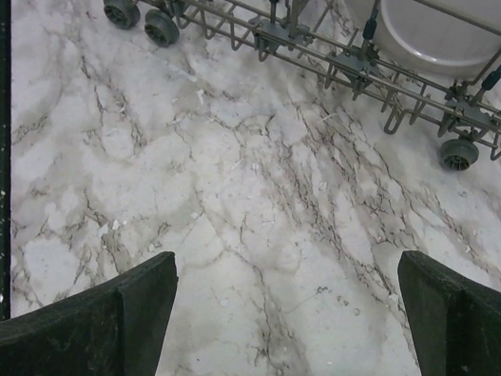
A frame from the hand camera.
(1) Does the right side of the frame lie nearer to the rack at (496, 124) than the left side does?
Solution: Yes
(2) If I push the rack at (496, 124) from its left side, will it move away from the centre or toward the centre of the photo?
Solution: Away from the centre
